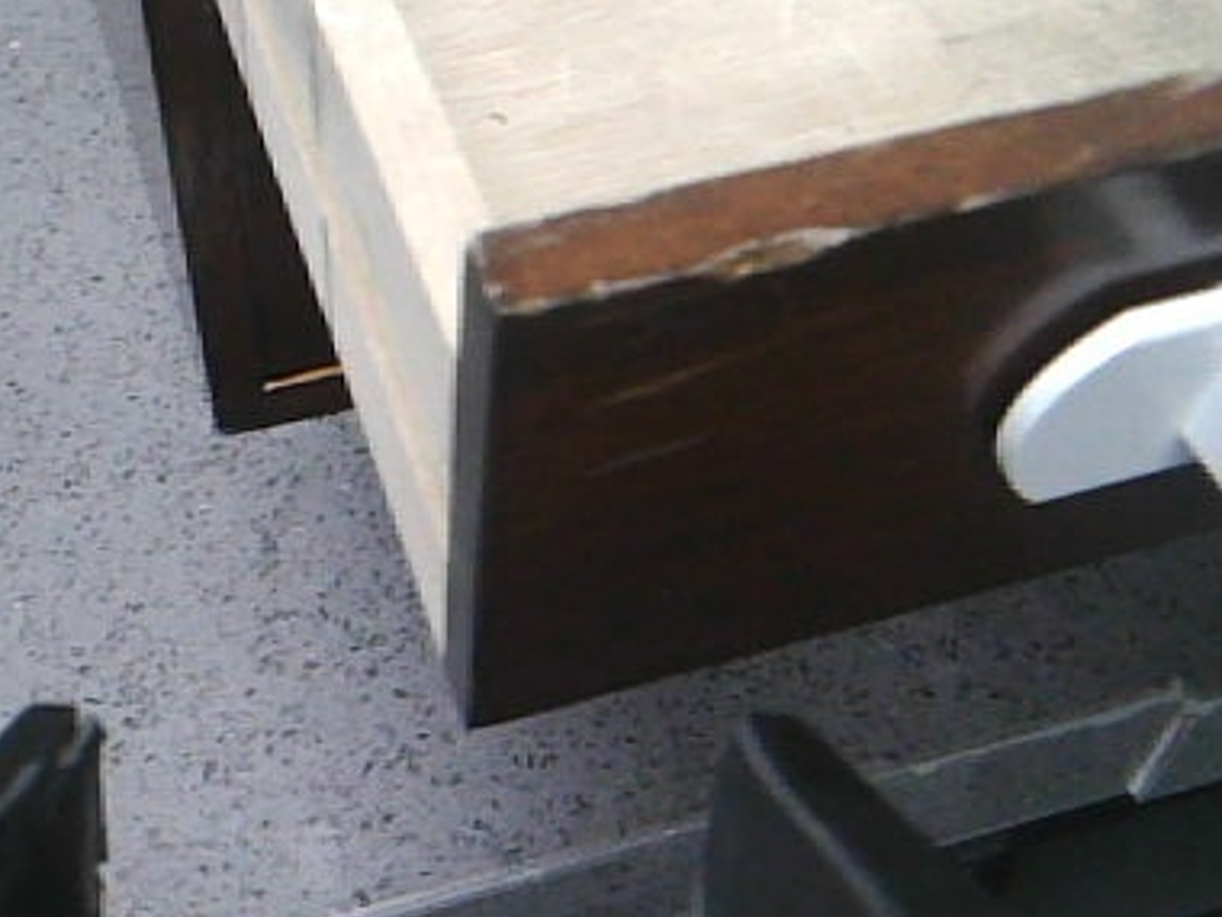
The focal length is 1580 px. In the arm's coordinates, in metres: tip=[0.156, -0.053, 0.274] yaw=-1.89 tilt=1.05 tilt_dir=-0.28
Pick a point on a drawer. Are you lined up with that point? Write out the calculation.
Drawer: at (744, 49)
Spot straight below the gripper: below the picture
Offset right in the picture ~ 0.055 m
Offset up in the picture ~ 0.164 m
Picture right, in the arm's axes = (cos(yaw), sin(yaw)) = (cos(-1.89), sin(-1.89)) = (-0.314, -0.949)
Picture up, in the arm's axes = (-sin(yaw), cos(yaw)) = (0.949, -0.314)
Move = offset right * picture right + offset up * picture up = 0.055 * (-0.314, -0.949) + 0.164 * (0.949, -0.314) = (0.138, -0.104) m
Target = tip + move = (0.156, -0.053) + (0.138, -0.104) = (0.294, -0.157) m
Length of the move = sqrt(0.138**2 + (-0.104)**2) = 0.173 m
Lined up (within 0.02 m)? 0.173 >= 0.02, so no
